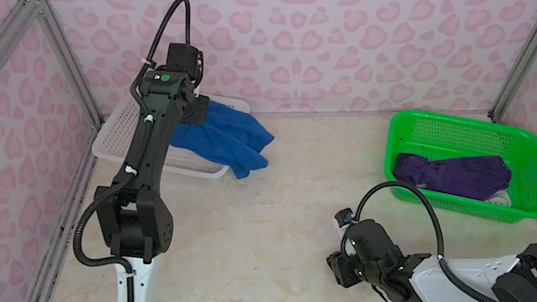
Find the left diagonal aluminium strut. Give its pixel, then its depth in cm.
(19, 14), 88.1 cm
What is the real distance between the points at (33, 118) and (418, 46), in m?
0.966
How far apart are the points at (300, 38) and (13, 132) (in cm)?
69.8
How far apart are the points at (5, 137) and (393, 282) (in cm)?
82.3
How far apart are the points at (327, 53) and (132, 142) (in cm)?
62.9
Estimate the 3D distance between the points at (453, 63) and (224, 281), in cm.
82.1
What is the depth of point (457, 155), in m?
1.130
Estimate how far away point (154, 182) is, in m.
0.627
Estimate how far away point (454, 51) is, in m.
1.108
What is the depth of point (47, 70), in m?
1.029
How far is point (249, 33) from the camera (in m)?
1.060
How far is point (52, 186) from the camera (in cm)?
105.9
